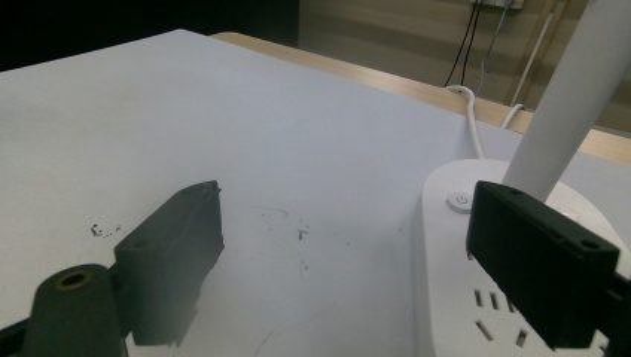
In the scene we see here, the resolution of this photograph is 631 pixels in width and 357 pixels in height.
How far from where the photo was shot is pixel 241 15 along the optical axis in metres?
0.973

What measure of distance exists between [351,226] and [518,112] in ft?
0.944

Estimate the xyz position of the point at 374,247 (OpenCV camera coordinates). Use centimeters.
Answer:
(3.6, 4.2, 19.5)

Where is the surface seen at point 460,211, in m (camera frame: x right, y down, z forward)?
(0.080, 0.019, 0.176)

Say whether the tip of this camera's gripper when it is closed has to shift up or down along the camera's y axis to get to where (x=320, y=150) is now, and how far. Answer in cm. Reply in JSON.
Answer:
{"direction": "up", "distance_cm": 3.0}

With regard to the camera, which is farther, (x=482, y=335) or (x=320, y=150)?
(x=320, y=150)

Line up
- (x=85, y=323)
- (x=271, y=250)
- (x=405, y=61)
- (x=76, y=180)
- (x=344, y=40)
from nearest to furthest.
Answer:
(x=85, y=323)
(x=271, y=250)
(x=76, y=180)
(x=405, y=61)
(x=344, y=40)

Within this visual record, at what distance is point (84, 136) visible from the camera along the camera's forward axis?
292mm

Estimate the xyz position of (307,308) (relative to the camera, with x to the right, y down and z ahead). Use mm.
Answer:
(-4, 67, 165)

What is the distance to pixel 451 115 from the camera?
12.89 inches

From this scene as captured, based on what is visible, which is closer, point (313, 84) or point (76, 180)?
point (76, 180)

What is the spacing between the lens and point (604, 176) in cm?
25.5

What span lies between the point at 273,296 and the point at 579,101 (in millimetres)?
163

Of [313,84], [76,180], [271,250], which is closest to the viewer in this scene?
[271,250]

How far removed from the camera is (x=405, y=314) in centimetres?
16.2

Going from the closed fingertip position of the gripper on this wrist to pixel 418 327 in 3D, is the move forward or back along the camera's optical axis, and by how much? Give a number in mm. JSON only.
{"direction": "forward", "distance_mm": 33}

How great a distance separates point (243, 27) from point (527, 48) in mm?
1008

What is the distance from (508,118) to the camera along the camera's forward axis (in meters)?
0.348

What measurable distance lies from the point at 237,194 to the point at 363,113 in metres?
0.162

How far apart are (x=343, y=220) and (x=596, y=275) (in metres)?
0.155

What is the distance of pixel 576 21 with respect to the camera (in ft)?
3.459

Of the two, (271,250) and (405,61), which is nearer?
(271,250)

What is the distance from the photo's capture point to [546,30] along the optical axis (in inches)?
43.58

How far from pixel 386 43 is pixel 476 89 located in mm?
437

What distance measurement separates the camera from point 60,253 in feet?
0.621

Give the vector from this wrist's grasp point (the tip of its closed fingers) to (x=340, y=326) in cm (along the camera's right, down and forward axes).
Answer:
(0.3, 6.6, 4.5)

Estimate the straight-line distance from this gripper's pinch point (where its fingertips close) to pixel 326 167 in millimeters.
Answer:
147
